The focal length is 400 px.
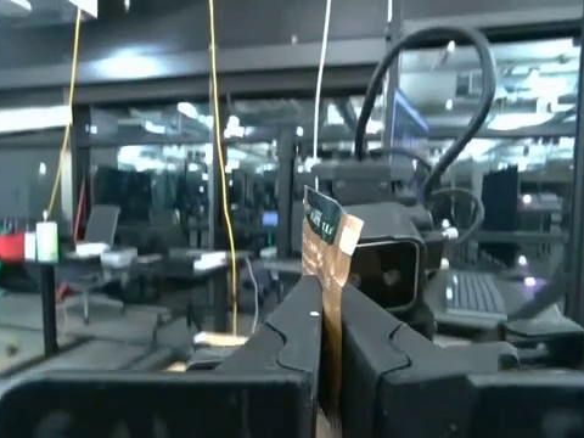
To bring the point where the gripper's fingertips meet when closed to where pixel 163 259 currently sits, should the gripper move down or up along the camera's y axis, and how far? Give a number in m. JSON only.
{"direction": "down", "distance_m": 0.203}

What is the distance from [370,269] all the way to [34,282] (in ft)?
15.32

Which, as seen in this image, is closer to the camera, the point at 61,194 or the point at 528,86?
the point at 528,86

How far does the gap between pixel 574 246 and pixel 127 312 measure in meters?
3.62

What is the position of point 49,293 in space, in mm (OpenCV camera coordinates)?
(-1678, 517, 2676)

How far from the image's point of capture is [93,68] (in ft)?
11.46

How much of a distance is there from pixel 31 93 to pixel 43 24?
62.5cm

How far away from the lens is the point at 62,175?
3.66m

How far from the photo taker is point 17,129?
3.71 m

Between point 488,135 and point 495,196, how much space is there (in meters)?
0.49

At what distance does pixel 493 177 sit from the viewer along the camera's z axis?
3143 mm

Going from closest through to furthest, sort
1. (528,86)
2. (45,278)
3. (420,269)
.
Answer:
(420,269), (45,278), (528,86)

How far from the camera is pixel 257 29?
3.26 meters

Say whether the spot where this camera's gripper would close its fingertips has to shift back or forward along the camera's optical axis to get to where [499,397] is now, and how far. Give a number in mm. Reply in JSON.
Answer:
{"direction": "back", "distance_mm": 75}

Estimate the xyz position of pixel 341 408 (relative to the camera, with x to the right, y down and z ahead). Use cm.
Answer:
(1.0, 3.8, 7.9)

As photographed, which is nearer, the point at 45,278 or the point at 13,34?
the point at 45,278

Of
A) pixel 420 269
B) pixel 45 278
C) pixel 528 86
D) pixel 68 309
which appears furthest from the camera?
pixel 68 309

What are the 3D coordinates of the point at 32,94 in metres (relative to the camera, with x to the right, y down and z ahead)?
(-2.449, -1.175, 3.656)

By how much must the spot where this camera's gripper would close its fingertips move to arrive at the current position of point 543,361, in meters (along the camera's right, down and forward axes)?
(0.116, 0.051, 0.085)

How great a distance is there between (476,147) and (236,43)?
2.15 metres

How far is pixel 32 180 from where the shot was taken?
3739 mm

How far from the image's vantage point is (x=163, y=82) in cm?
344.1

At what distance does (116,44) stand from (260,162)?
1648 millimetres

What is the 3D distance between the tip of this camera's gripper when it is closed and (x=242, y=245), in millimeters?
3427

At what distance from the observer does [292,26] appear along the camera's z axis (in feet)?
10.57

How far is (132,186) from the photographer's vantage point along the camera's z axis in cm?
368.7

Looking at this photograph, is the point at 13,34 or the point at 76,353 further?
the point at 13,34
